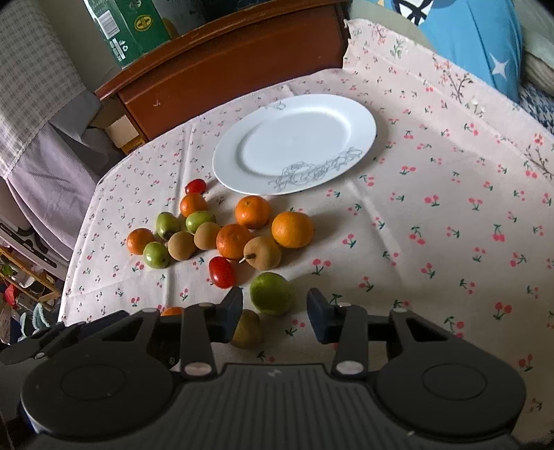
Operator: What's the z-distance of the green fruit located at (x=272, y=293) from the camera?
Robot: The green fruit located at (x=272, y=293) sits about 16.7 cm away.
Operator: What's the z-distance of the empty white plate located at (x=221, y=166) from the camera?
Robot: The empty white plate located at (x=221, y=166) sits about 30.3 cm away.
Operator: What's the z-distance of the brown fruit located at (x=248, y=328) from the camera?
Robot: The brown fruit located at (x=248, y=328) sits about 16.4 cm away.
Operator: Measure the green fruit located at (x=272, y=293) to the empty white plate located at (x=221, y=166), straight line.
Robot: Estimated: 19.3 cm.
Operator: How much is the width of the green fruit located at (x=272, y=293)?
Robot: About 3.0 cm.
